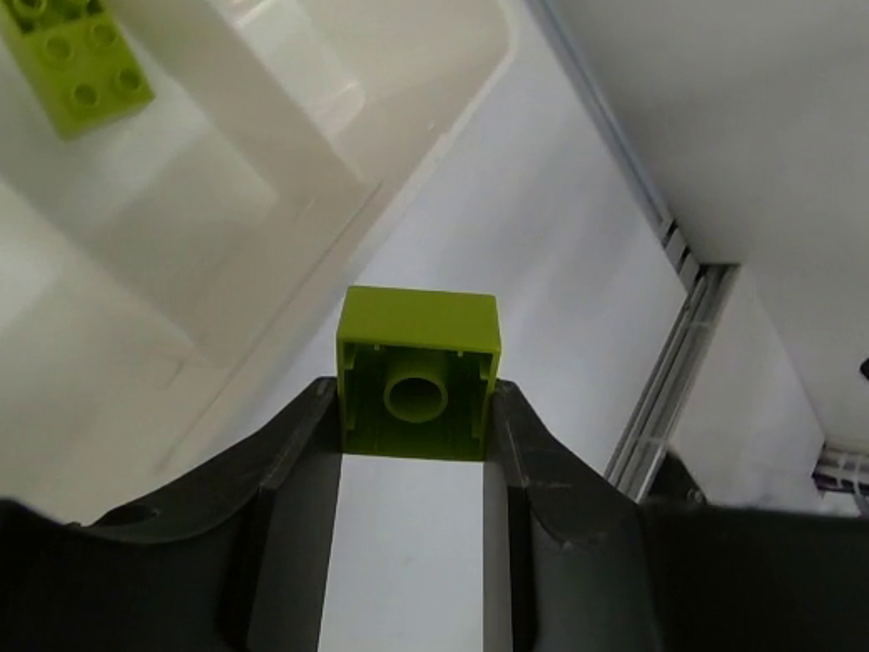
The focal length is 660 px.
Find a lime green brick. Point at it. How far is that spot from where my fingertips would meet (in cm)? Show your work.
Where the fingertips would meet: at (401, 397), depth: about 14.9 cm
Lime green brick: at (62, 34), depth: about 21.4 cm
Ahead = object depth - fingertip depth = 21.4 - 14.9 = 6.5 cm
Right of the fingertips: about -11.4 cm
Down from the fingertips: about -11.2 cm
Straight-line distance = sqrt(ahead^2 + right^2 + down^2) = sqrt(6.5^2 + (-11.4)^2 + (-11.2)^2) = 17.3 cm
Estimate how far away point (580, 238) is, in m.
0.44
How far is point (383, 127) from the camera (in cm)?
28.9
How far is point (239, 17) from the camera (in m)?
0.28
